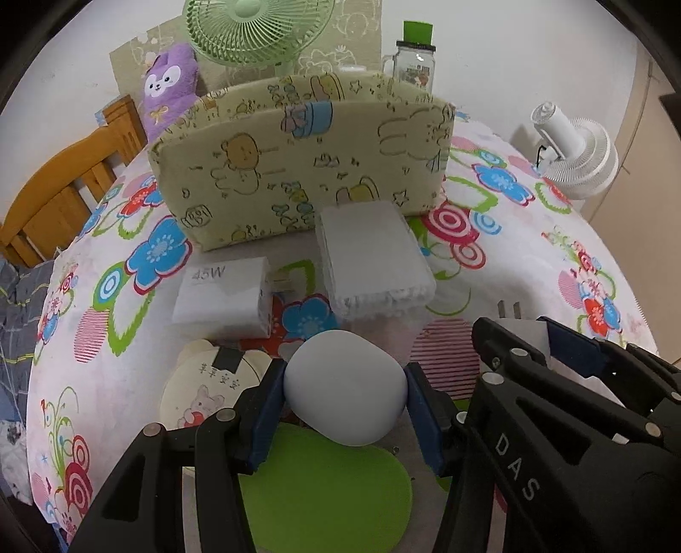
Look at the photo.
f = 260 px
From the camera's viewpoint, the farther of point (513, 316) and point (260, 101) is point (260, 101).
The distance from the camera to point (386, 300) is 12.9 cm.
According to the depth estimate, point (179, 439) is 6.3 cm from the camera.
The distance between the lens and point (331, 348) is 10.6 cm.
